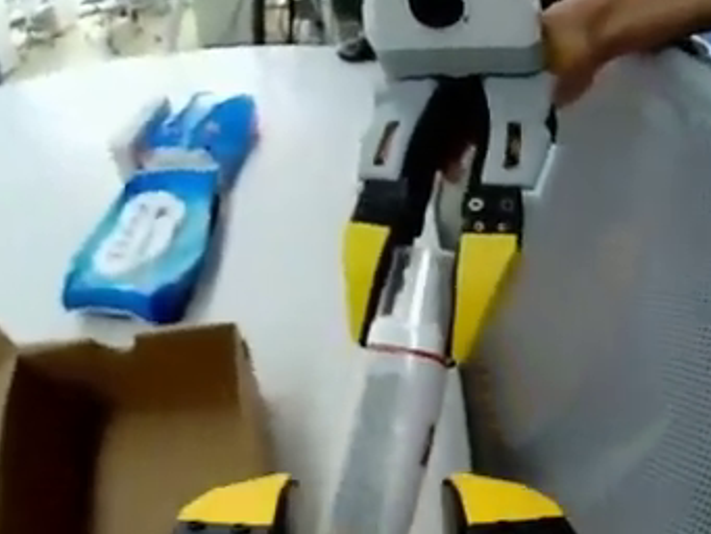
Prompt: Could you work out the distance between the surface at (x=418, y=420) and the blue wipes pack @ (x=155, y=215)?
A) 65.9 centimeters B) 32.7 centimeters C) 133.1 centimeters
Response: B

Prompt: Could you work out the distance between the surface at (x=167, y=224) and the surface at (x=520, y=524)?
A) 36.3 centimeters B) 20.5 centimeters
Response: A

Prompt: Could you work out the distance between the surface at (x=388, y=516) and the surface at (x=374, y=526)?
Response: 0.6 centimeters

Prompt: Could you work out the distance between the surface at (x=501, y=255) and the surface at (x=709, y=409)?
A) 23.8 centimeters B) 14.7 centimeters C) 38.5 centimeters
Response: B

